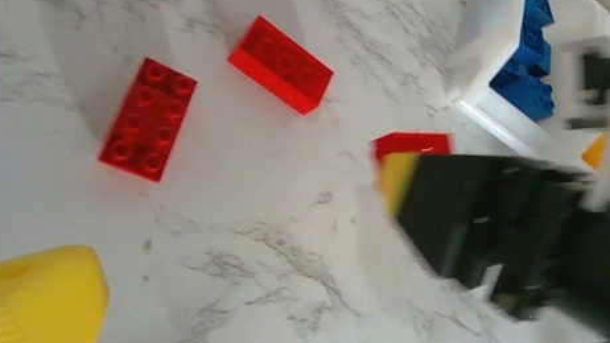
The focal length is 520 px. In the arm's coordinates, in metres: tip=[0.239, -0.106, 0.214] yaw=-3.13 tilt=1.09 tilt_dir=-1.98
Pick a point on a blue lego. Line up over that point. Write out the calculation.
Blue lego: at (538, 8)
Where the gripper would land: (99, 314)
Error right in the image ≈ 0.292 m
Error up in the image ≈ 0.267 m
Image right, in the arm's axes = (cos(yaw), sin(yaw)) = (cos(-3.13), sin(-3.13)) = (-1.000, -0.012)
Image up, in the arm's axes = (-sin(yaw), cos(yaw)) = (0.012, -1.000)
Move = error right × image right + error up × image up = 0.292 × (-1.000, -0.012) + 0.267 × (0.012, -1.000) = (-0.289, -0.271) m
Target = tip + move = (0.239, -0.106) + (-0.289, -0.271) = (-0.050, -0.377) m
Length of the move = √((-0.289)² + (-0.271)²) = 0.396 m
Lined up to begin with (within 0.02 m)? 0.396 ≥ 0.02, so no
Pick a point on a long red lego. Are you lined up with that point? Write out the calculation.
Long red lego: at (141, 137)
Where the gripper would land: (99, 314)
Error right in the image ≈ -0.002 m
Error up in the image ≈ 0.084 m
Image right, in the arm's axes = (cos(yaw), sin(yaw)) = (cos(-3.13), sin(-3.13)) = (-1.000, -0.012)
Image up, in the arm's axes = (-sin(yaw), cos(yaw)) = (0.012, -1.000)
Move = error right × image right + error up × image up = -0.002 × (-1.000, -0.012) + 0.084 × (0.012, -1.000) = (0.003, -0.084) m
Target = tip + move = (0.239, -0.106) + (0.003, -0.084) = (0.242, -0.190) m
Length of the move = √(0.003² + (-0.084)²) = 0.084 m
Lined up (within 0.02 m)? 0.084 ≥ 0.02, so no
